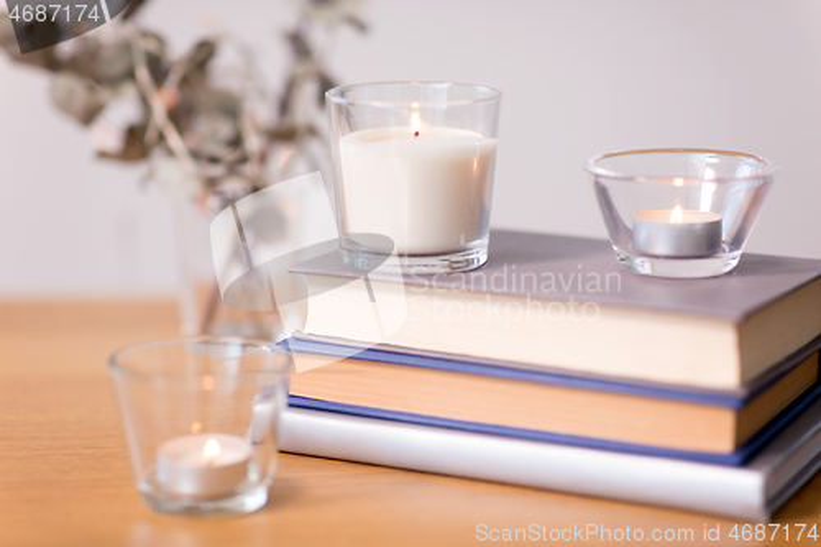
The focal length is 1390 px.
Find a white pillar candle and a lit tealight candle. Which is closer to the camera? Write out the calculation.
White pillar candle: pixel (417, 186), depth ≈ 60.1 cm
Lit tealight candle: pixel (202, 464), depth ≈ 54.4 cm
Depths: 54.4 < 60.1
Closer: lit tealight candle
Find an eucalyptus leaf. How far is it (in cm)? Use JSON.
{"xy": [76, 97], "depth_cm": 76.8}
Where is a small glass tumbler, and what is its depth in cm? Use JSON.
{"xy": [414, 173], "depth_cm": 60.0}
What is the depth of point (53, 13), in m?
0.77
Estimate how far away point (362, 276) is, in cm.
60.3
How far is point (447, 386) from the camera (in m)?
0.59
